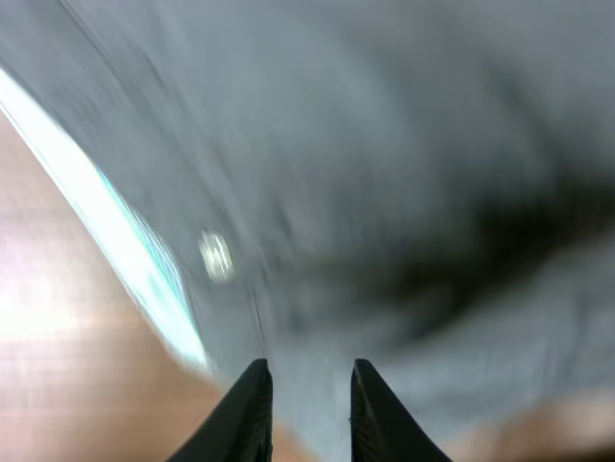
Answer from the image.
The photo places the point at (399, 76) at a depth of 8.6 inches.
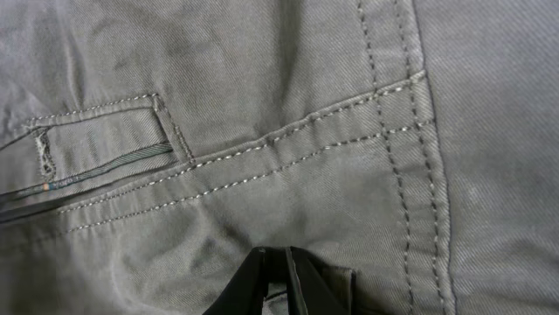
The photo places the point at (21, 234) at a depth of 5.4 inches.
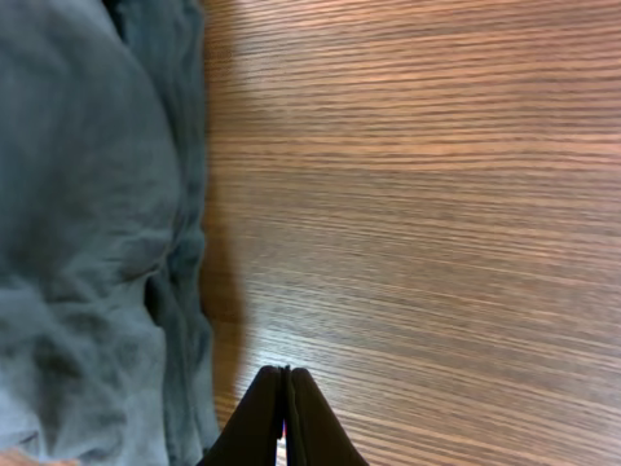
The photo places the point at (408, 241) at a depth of 7.1 inches.
